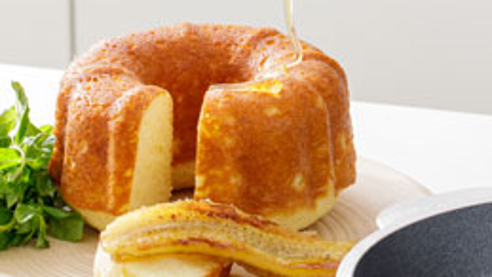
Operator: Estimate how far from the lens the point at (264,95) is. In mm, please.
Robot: 1636 mm
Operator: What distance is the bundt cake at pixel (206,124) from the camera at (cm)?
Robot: 162 cm
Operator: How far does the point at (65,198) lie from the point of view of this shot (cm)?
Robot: 162 cm
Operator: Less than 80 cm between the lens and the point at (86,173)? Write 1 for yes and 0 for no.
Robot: 0
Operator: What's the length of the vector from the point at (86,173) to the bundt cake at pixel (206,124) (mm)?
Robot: 73 mm
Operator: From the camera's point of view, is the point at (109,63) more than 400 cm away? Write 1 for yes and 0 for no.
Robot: 0
